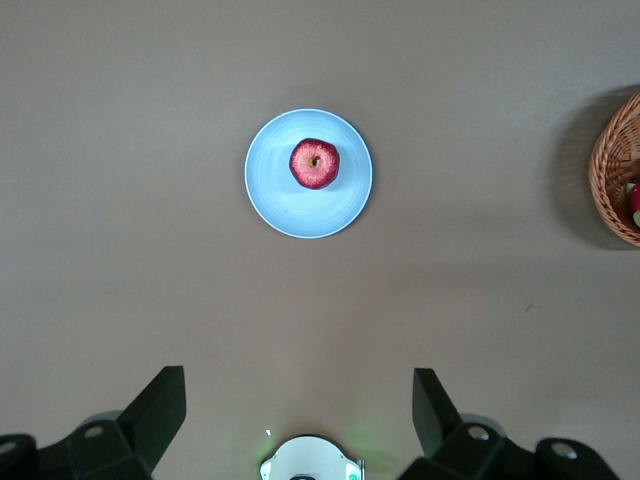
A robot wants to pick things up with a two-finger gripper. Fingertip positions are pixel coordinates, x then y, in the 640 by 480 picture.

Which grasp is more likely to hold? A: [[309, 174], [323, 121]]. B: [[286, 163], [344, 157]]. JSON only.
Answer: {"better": "B", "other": "finger_hits_object"}

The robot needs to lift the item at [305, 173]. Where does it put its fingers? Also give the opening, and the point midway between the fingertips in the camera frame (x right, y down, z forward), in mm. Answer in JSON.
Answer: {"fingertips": [[315, 132], [315, 195]], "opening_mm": 90, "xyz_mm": [-11, -118, 571]}

